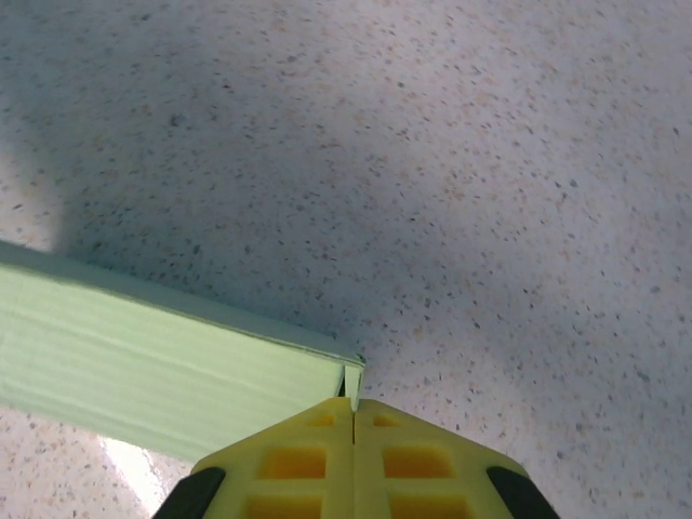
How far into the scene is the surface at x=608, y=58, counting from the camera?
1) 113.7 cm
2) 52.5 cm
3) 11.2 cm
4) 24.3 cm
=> 4)
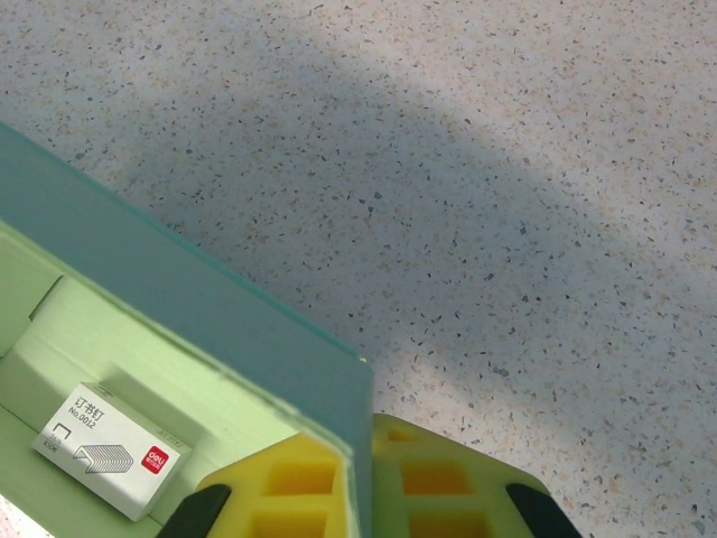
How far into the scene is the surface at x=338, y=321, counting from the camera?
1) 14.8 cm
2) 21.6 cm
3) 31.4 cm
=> 2)
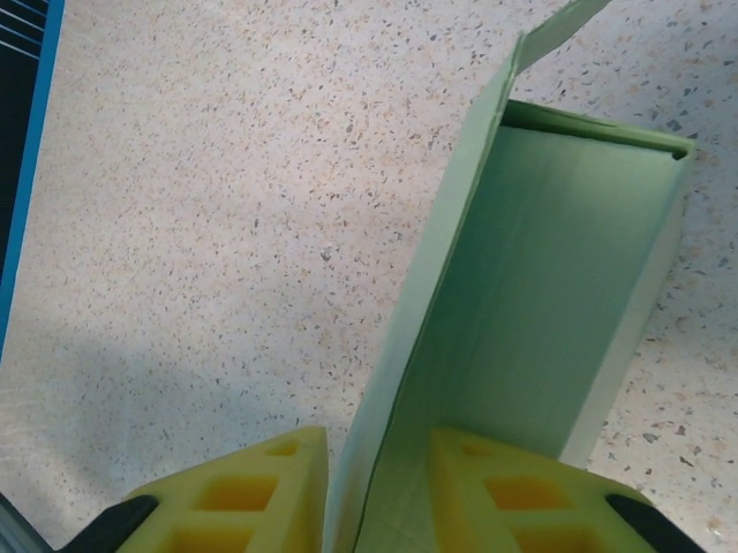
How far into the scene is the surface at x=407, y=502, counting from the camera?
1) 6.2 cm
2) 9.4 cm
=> 2)
